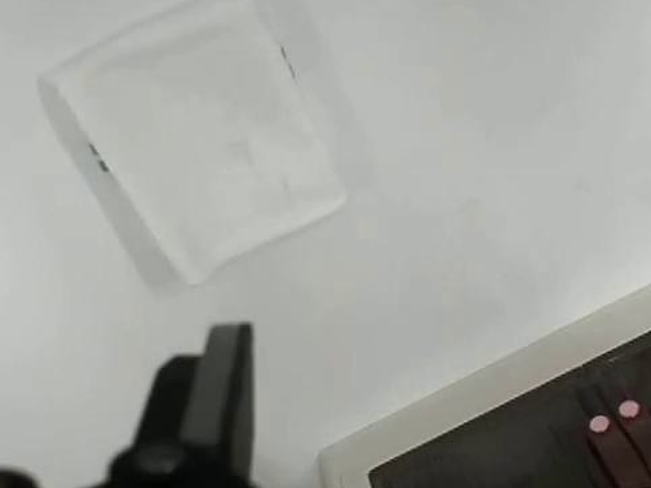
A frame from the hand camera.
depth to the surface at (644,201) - 753 millimetres
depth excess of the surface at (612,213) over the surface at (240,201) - 106 millimetres
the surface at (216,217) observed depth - 651 millimetres
